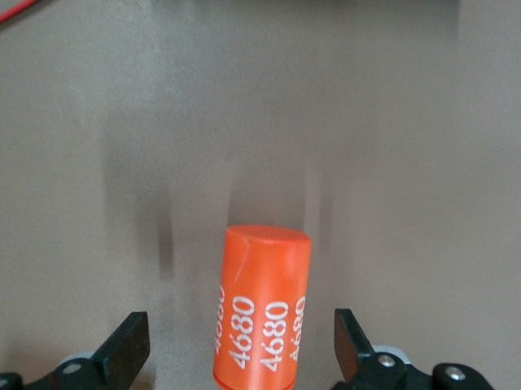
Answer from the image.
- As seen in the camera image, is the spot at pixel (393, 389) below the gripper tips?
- Yes.
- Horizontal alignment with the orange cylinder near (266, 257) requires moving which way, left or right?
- Right.
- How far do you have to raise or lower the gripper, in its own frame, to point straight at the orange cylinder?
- Up: 1.4 inches.
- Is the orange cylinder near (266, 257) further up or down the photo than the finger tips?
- Up.
